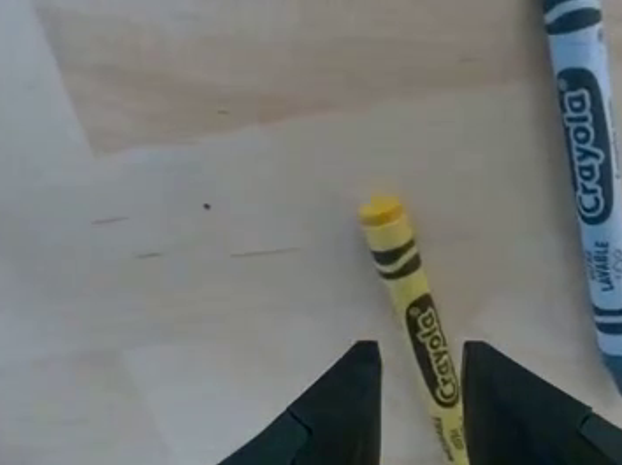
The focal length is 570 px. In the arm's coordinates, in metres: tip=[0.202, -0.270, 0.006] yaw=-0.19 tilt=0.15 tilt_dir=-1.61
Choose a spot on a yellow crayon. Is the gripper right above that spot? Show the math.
Yellow crayon: at (383, 220)
Where the gripper would land: (420, 330)
Error right in the image ≈ -0.008 m
Error up in the image ≈ 0.026 m
Image right, in the arm's axes = (cos(yaw), sin(yaw)) = (cos(-0.19), sin(-0.19)) = (0.982, -0.189)
Image up, in the arm's axes = (-sin(yaw), cos(yaw)) = (0.189, 0.982)
Move = error right × image right + error up × image up = -0.008 × (0.982, -0.189) + 0.026 × (0.189, 0.982) = (-0.003, 0.027) m
Goal = tip + move = (0.202, -0.270) + (-0.003, 0.027) = (0.199, -0.243) m
Distance to move = √((-0.003)² + 0.027²) = 0.027 m
Lined up (within 0.02 m)? 0.027 ≥ 0.02, so no
